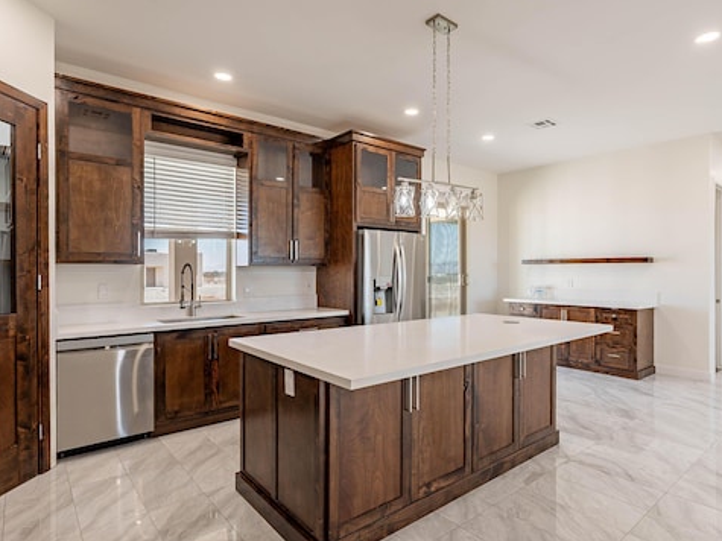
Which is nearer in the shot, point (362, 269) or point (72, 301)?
point (72, 301)

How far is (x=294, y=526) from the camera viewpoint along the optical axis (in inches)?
82.2

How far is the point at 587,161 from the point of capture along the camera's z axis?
232 inches

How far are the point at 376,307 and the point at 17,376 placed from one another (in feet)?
9.58

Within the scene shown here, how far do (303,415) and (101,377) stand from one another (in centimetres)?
193

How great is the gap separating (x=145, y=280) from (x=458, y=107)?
3.27 meters

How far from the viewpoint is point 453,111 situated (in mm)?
4308

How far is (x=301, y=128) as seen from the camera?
4.97 m

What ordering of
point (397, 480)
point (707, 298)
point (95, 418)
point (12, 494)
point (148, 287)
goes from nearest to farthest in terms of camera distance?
point (397, 480), point (12, 494), point (95, 418), point (148, 287), point (707, 298)

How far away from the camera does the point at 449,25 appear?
2.76 metres

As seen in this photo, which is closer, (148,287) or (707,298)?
(148,287)

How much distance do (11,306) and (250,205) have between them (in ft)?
6.56

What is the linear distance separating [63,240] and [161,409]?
1439 millimetres

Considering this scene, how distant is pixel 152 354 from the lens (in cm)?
342

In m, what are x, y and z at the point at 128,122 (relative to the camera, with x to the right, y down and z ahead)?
(-1.84, -1.18, 3.62)

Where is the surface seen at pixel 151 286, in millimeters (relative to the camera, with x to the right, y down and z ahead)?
(-1829, 140, 3985)

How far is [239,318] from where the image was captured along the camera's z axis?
152 inches

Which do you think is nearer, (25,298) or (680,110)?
(25,298)

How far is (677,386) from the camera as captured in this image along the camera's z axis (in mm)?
4585

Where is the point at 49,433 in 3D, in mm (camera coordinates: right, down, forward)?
(-1987, 1048, 2949)

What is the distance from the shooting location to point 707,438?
3.18 m

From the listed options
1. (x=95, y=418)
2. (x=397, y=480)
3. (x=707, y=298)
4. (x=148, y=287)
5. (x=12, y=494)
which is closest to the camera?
(x=397, y=480)

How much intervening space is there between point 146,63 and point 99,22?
0.55 meters
